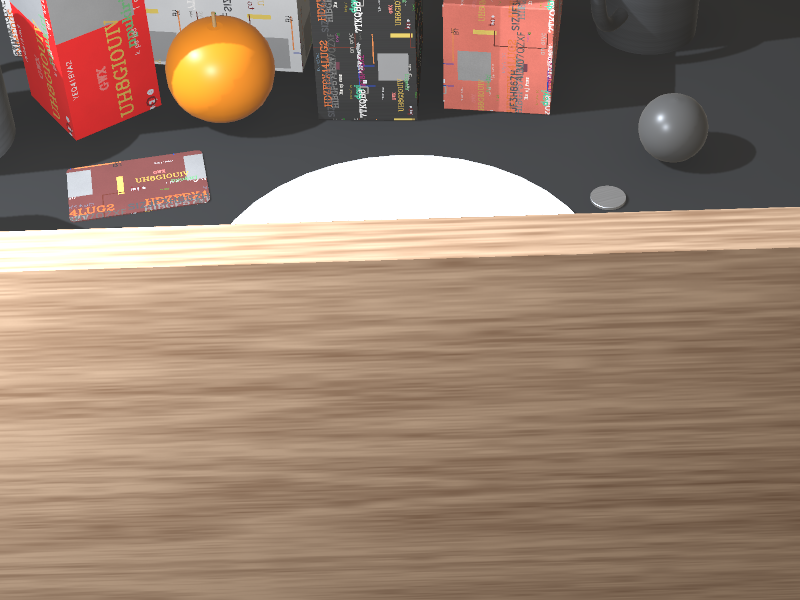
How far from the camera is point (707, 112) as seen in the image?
992 millimetres

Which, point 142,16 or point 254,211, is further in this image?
point 142,16

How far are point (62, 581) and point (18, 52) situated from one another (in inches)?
22.26

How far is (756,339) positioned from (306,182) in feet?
1.508

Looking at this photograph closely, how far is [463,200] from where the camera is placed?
916 millimetres

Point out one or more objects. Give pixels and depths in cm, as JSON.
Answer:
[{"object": "ball", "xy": [673, 127], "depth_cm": 92.4}, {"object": "box", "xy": [500, 54], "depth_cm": 96.9}]

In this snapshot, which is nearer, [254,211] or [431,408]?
[431,408]

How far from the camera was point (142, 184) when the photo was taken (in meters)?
0.952

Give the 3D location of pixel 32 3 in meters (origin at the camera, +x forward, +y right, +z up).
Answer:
(0.942, -0.227, 0.183)

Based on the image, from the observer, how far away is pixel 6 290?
1.598ft

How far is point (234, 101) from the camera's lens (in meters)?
0.965

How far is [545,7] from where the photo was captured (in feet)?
3.093

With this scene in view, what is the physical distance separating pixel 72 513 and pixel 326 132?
471mm

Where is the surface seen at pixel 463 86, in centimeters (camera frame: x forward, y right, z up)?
(98.9, 4.1, 13.9)

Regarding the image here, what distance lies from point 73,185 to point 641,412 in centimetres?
52.5

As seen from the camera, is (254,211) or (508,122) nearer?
(254,211)

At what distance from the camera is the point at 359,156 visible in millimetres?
969

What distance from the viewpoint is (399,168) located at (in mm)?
932
